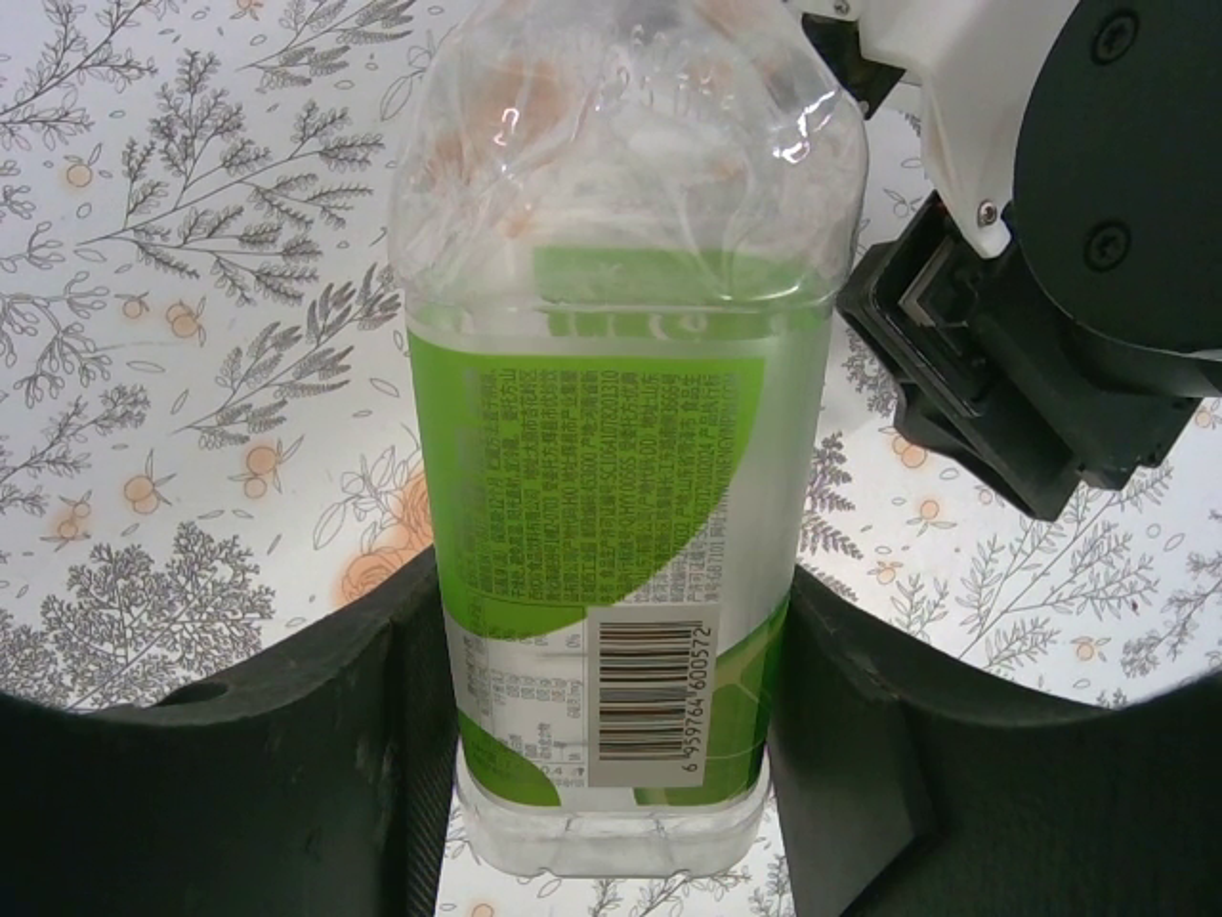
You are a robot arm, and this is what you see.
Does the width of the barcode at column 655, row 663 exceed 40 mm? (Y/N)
N
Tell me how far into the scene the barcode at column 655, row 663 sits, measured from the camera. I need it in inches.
3.9 in
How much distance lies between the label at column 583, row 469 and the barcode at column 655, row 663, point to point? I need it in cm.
3.0 cm
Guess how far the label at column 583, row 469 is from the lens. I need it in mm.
87 mm
